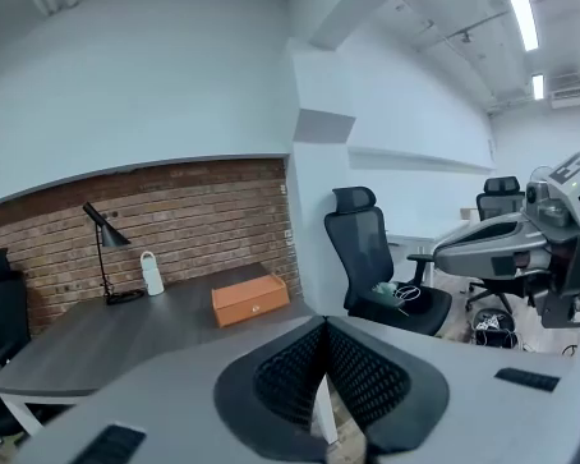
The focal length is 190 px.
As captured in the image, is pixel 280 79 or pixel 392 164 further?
pixel 392 164

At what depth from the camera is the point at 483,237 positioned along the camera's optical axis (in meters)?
0.134

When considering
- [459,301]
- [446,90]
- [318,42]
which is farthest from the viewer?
[446,90]

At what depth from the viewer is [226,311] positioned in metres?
0.614

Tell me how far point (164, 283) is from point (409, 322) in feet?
4.694

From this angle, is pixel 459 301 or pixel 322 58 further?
pixel 459 301

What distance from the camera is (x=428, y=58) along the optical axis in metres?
1.923

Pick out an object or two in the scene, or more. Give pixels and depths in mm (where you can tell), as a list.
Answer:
- box (252, 301): 639 mm
- desk lamp (106, 238)

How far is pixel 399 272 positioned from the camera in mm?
1796

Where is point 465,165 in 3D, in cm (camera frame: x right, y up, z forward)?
(319.0, 122.8, 250.7)

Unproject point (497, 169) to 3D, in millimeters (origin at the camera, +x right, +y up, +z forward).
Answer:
(5742, 1743, 3310)

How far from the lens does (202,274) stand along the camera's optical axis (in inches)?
47.67

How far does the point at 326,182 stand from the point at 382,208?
2.827ft

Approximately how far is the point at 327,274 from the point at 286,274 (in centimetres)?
30.8

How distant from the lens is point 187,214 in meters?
1.158

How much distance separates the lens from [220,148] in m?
1.068

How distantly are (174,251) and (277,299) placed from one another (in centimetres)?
82.2

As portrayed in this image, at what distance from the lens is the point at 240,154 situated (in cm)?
111.5
